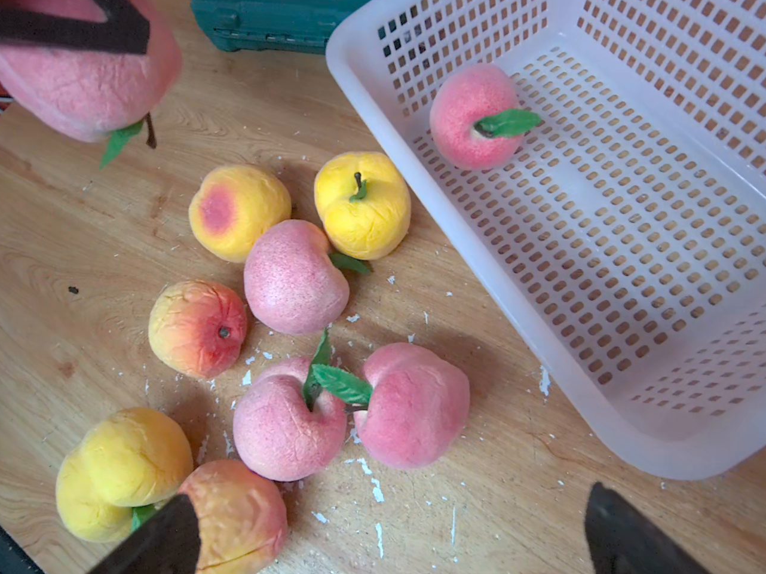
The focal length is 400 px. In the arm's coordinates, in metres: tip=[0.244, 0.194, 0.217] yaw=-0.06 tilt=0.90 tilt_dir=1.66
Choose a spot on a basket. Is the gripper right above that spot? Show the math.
Basket: pixel (717, 239)
Spot straight below the gripper: (448, 490)
Error right in the picture: about 0.207 m
Error up in the picture: about 0.160 m
Picture right, in the arm's axes = (cos(yaw), sin(yaw)) = (cos(-0.06), sin(-0.06)) = (0.998, -0.060)
Picture up, in the arm's axes = (-sin(yaw), cos(yaw)) = (0.060, 0.998)
Move = error right * picture right + error up * picture up = 0.207 * (0.998, -0.060) + 0.160 * (0.060, 0.998) = (0.216, 0.147) m
Goal = tip + move = (0.244, 0.194) + (0.216, 0.147) = (0.460, 0.341) m
Distance to move = sqrt(0.216^2 + 0.147^2) = 0.261 m
Lined up (within 0.02 m)? 0.261 >= 0.02, so no
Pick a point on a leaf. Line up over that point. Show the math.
Leaf: pixel (514, 122)
Spot straight below the gripper: (448, 490)
Error right in the picture: about 0.063 m
Error up in the picture: about 0.225 m
Picture right, in the arm's axes = (cos(yaw), sin(yaw)) = (cos(-0.06), sin(-0.06)) = (0.998, -0.060)
Picture up, in the arm's axes = (-sin(yaw), cos(yaw)) = (0.060, 0.998)
Move = error right * picture right + error up * picture up = 0.063 * (0.998, -0.060) + 0.225 * (0.060, 0.998) = (0.076, 0.221) m
Goal = tip + move = (0.244, 0.194) + (0.076, 0.221) = (0.320, 0.415) m
Distance to move = sqrt(0.076^2 + 0.221^2) = 0.234 m
Lined up to begin with (within 0.02 m)? 0.234 >= 0.02, so no
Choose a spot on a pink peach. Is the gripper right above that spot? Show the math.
Pink peach: pixel (287, 441)
Spot straight below the gripper: (448, 490)
Error right in the picture: about -0.091 m
Error up in the picture: about 0.026 m
Picture right, in the arm's axes = (cos(yaw), sin(yaw)) = (cos(-0.06), sin(-0.06)) = (0.998, -0.060)
Picture up, in the arm's axes = (-sin(yaw), cos(yaw)) = (0.060, 0.998)
Move = error right * picture right + error up * picture up = -0.091 * (0.998, -0.060) + 0.026 * (0.060, 0.998) = (-0.089, 0.031) m
Goal = tip + move = (0.244, 0.194) + (-0.089, 0.031) = (0.155, 0.225) m
Distance to move = sqrt((-0.089)^2 + 0.031^2) = 0.094 m
Lined up (within 0.02 m)? 0.094 >= 0.02, so no
